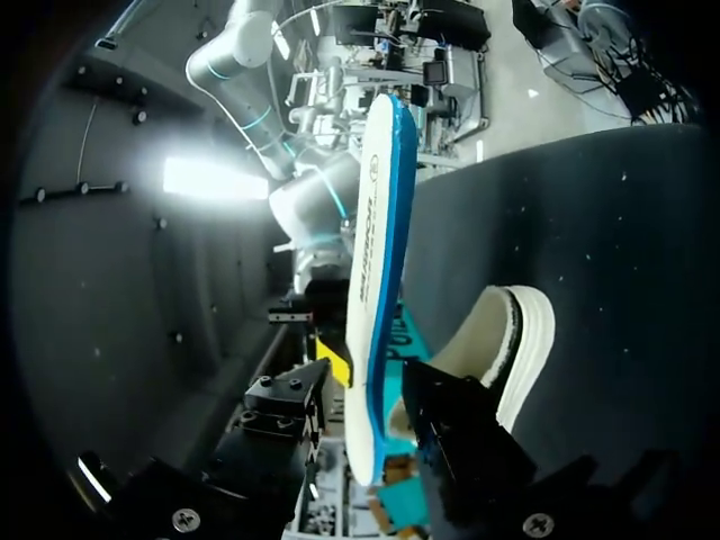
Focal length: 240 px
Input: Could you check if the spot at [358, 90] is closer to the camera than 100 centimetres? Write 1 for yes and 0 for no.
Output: 0
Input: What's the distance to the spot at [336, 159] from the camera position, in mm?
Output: 343 millimetres
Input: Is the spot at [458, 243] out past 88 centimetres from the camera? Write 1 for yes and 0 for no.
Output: 0
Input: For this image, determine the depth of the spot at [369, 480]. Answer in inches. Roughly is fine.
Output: 4 inches
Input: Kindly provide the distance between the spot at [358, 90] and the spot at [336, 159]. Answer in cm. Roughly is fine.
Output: 348 centimetres
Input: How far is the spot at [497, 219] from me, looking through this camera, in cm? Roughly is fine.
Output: 25 centimetres
